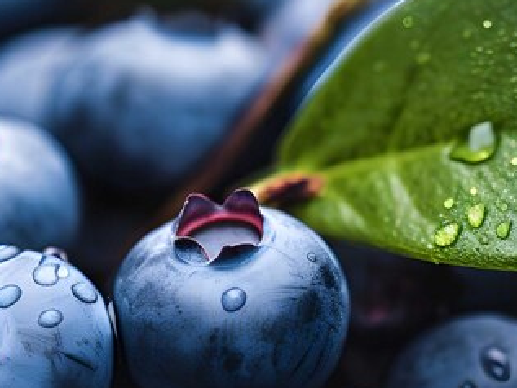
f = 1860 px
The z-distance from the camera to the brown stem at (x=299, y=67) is 5.5 inches.
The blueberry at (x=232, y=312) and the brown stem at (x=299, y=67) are 1.3 inches apart.
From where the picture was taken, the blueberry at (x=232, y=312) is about 4.4 inches away.
